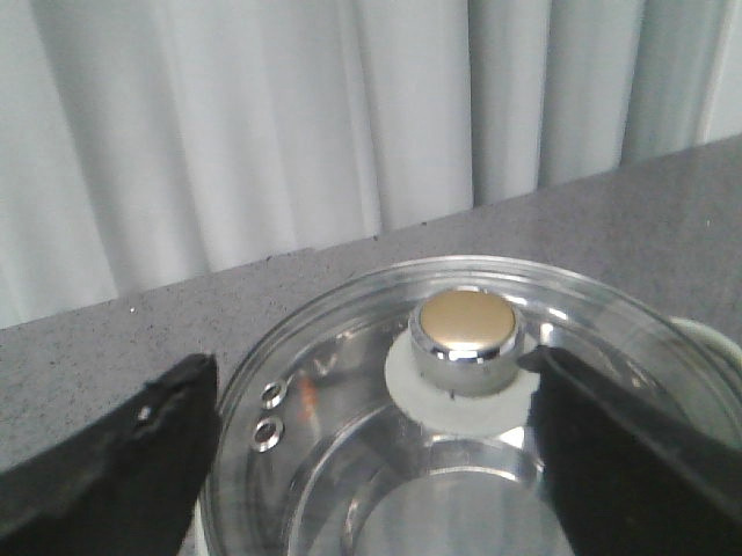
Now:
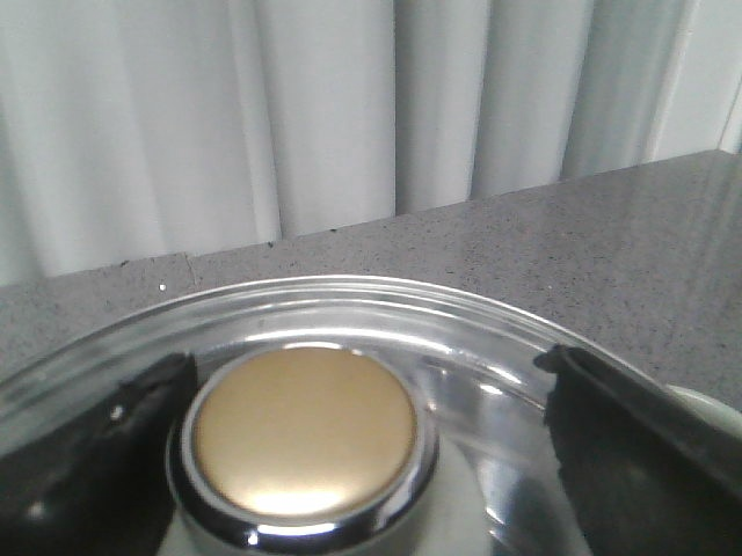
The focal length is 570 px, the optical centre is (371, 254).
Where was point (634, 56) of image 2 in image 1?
[681, 52]
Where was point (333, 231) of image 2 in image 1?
[424, 223]
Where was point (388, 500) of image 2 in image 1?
[505, 347]
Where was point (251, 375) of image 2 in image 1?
[437, 305]
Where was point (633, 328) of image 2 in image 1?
[678, 289]
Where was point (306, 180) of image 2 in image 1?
[400, 184]
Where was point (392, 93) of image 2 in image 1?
[467, 109]
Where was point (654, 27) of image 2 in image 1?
[697, 25]
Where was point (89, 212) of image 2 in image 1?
[244, 222]
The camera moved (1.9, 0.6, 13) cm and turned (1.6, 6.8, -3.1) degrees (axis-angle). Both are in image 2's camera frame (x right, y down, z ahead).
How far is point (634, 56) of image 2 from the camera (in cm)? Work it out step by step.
Same point in image 1: (681, 52)
Lens distortion: small
With the camera's turn undone = (681, 52) rotated by (-1.6, -6.8, 3.1) degrees = (605, 94)
Shift in y = 94 - 56 = 38 px
Pixels from centre = 94 - 254 = -160 px
Depth = (focal length * move down - pixels from centre * move ahead) / shift = (570 * 0.6 - (-160) * 13) / 38 = (342 - (-2080)) / 38 = 2422 / 38 = 63.7 cm
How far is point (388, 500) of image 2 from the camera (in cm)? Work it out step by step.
Same point in image 1: (505, 347)
Lens distortion: small
With the camera's turn undone = (505, 347) rotated by (-1.6, -6.8, 3.1) degrees = (430, 367)
Shift in y = 367 - 500 = -133 px
Pixels from centre = 367 - 254 = 113 px
Depth = (focal length * move down - pixels from centre * move ahead) / shift = (570 * 0.6 - 113 * 13) / (-133) = (342 - 1469) / (-133) = -1127 / (-133) = 8.5 cm
